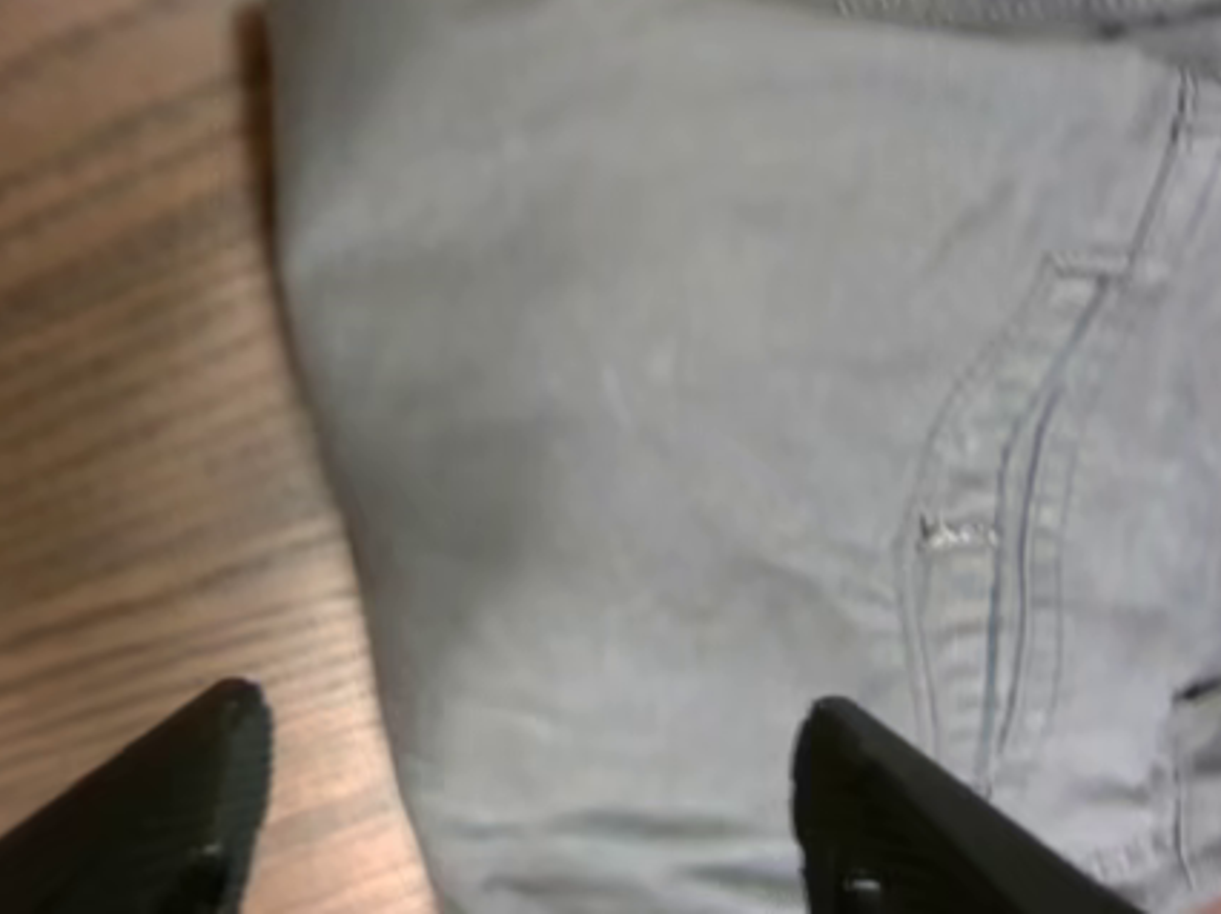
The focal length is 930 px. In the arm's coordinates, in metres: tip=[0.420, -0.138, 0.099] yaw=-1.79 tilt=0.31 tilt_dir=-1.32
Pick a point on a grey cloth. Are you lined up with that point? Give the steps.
Grey cloth: pixel (864, 270)
Going straight down, the gripper lands at: (395, 410)
Error right in the picture: about 0.106 m
Error up in the picture: about 0.025 m
Picture right, in the arm's axes = (cos(yaw), sin(yaw)) = (cos(-1.79), sin(-1.79)) = (-0.217, -0.976)
Picture up, in the arm's axes = (-sin(yaw), cos(yaw)) = (0.976, -0.217)
Move = error right * picture right + error up * picture up = 0.106 * (-0.217, -0.976) + 0.025 * (0.976, -0.217) = (0.001, -0.109) m
Target = tip + move = (0.420, -0.138) + (0.001, -0.109) = (0.421, -0.247) m
Distance to move = sqrt(0.001^2 + (-0.109)^2) = 0.109 m
Lined up (within 0.02 m)? 0.109 >= 0.02, so no
